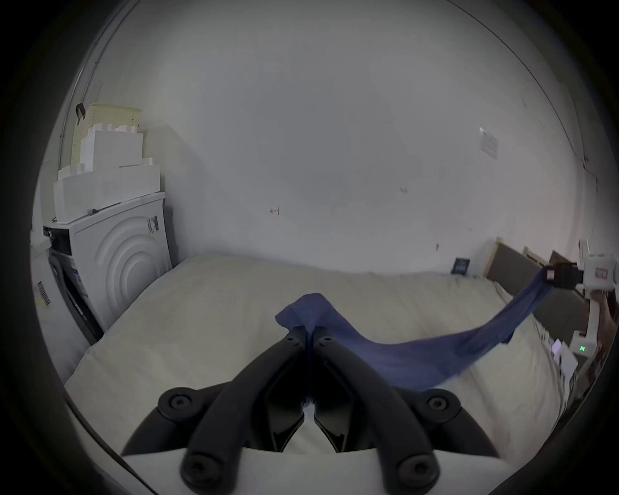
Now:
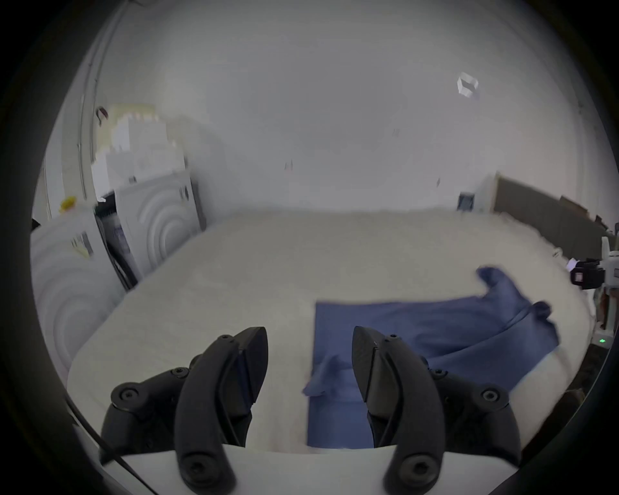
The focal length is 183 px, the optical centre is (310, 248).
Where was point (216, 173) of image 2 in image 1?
[194, 203]
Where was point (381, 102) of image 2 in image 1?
[394, 151]
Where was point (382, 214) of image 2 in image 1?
[370, 283]
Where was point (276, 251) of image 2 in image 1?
[241, 342]
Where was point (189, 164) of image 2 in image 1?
[165, 186]
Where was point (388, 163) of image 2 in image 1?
[388, 223]
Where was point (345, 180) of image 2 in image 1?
[335, 237]
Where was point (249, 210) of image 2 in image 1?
[224, 253]
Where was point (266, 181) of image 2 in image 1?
[247, 224]
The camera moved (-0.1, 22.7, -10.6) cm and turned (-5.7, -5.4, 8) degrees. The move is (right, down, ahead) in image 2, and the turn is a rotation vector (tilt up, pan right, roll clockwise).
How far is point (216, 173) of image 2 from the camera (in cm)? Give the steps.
In image 1: (194, 203)
Lens distortion: too large to triangulate
Estimated depth ≈ 100.5 cm
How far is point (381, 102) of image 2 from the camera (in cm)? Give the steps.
In image 1: (394, 151)
Lens distortion: too large to triangulate
Estimated depth ≈ 79.3 cm
